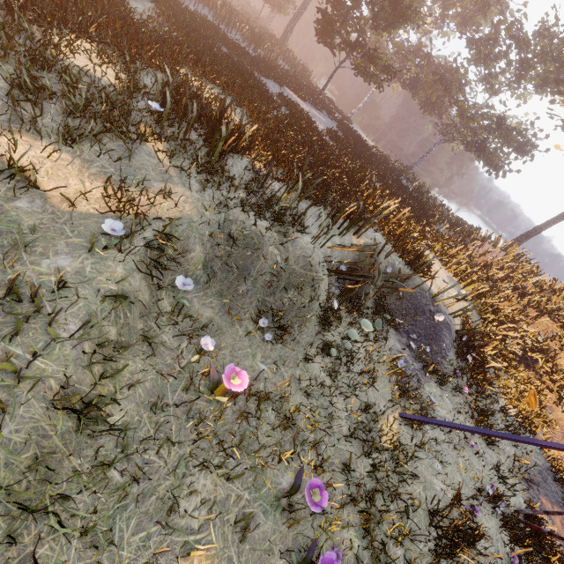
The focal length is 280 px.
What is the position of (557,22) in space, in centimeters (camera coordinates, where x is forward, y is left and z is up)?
(2509, -2451, 2309)

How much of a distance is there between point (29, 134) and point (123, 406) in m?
3.93

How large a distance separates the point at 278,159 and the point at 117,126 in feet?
15.4

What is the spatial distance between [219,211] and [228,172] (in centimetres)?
126

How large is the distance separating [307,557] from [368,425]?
246 cm

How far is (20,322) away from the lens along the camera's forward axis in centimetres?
237

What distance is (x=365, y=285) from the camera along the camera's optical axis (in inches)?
364

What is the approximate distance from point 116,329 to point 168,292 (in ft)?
4.86

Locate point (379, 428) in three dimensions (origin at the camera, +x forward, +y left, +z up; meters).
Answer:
(5.89, -2.03, -3.06)

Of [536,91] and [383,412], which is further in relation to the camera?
[536,91]

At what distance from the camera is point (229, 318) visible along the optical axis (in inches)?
211

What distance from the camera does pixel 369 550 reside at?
165 inches

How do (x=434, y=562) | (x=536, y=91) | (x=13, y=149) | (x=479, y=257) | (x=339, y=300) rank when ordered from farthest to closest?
1. (x=536, y=91)
2. (x=479, y=257)
3. (x=339, y=300)
4. (x=434, y=562)
5. (x=13, y=149)

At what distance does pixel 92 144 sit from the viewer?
172 inches

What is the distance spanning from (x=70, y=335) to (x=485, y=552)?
8.11m

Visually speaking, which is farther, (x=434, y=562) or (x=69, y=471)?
(x=434, y=562)

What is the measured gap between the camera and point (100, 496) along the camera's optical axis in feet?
9.40

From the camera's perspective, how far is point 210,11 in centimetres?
1998

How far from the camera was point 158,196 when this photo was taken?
4.64 meters

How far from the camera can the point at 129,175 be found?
4594 mm

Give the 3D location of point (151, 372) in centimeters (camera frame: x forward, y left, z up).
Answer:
(398, 185, -127)

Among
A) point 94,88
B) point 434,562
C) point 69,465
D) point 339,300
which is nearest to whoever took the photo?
point 69,465
